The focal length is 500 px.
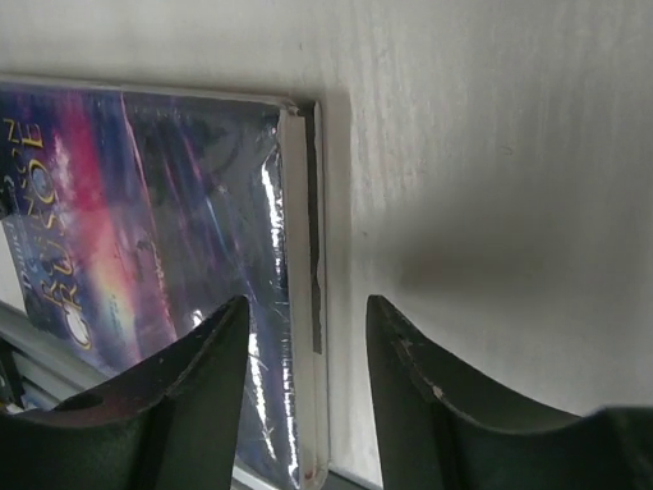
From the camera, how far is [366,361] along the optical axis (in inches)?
6.73

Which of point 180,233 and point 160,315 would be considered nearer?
point 180,233

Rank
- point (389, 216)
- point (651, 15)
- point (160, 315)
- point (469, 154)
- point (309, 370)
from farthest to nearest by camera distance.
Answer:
point (160, 315) → point (309, 370) → point (389, 216) → point (469, 154) → point (651, 15)

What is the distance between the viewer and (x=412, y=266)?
146 mm

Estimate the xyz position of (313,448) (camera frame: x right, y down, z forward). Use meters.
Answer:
(-0.005, 0.078, 0.192)

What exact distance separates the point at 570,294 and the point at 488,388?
52 millimetres

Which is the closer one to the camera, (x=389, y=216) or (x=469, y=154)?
(x=469, y=154)

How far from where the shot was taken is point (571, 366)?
128mm

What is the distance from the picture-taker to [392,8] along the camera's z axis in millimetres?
122

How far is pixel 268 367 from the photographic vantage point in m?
0.17

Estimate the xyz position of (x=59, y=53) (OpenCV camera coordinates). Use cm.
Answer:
(-11.8, -8.4, 21.6)

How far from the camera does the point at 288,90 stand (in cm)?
15.0

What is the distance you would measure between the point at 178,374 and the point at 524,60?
96mm

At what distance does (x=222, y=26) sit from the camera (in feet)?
0.51

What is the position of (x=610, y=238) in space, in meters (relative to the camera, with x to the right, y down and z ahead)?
(0.063, -0.001, 0.112)

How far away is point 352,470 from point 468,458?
0.525 ft

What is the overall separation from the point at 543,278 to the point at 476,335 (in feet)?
0.09

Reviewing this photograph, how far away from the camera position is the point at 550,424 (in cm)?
6.4

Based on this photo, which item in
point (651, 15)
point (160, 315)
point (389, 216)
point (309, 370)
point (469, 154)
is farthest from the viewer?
point (160, 315)

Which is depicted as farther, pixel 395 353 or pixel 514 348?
pixel 514 348

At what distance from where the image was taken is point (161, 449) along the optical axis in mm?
61

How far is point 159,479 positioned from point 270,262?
9.8 cm

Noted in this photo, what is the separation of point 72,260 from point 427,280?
0.18 m
